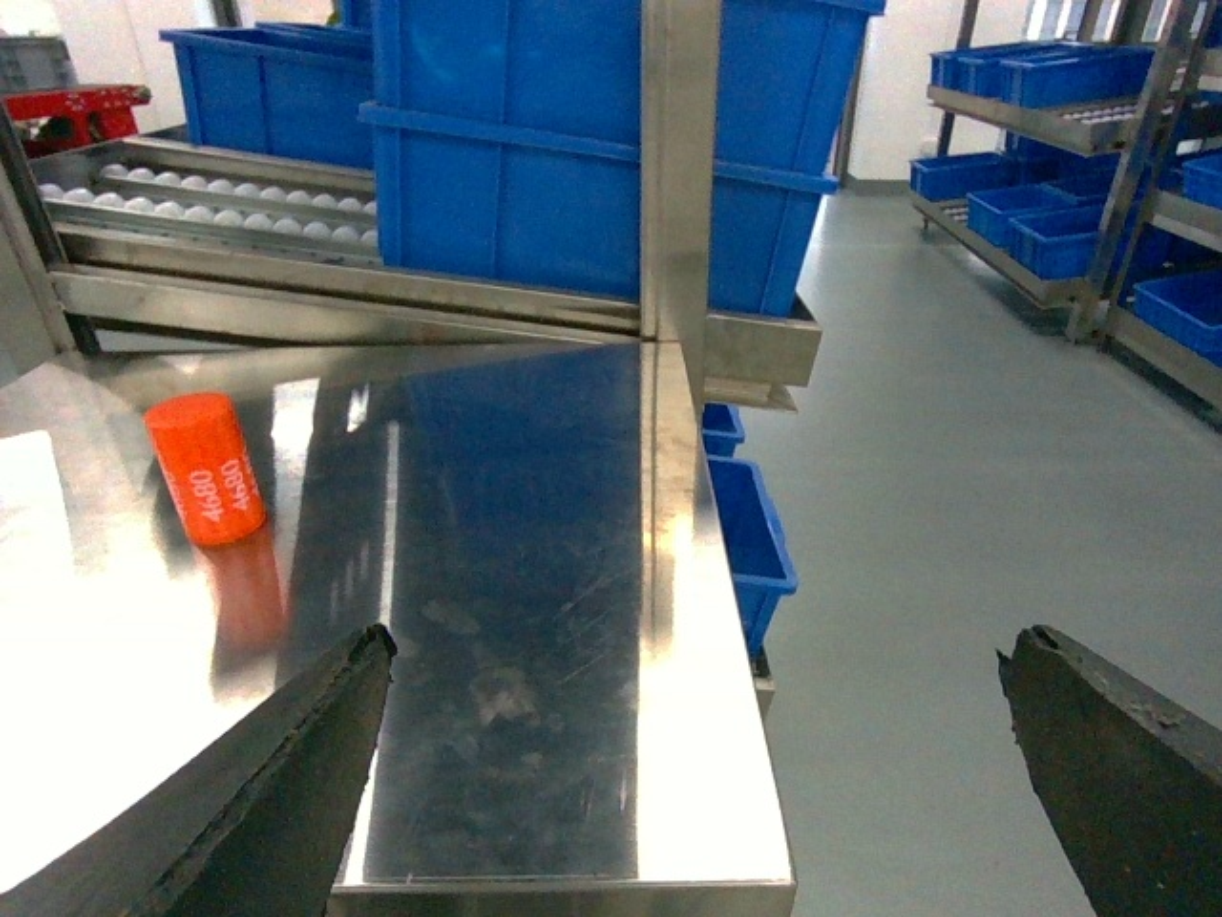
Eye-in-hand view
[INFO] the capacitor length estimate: 9.3 centimetres
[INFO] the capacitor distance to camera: 45.0 centimetres
